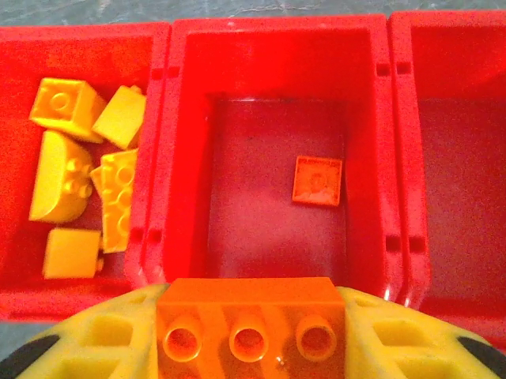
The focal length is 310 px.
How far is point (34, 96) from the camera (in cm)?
21.4
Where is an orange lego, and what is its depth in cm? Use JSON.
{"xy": [251, 304], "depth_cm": 7.4}
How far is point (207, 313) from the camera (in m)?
0.07
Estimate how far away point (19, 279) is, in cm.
20.4
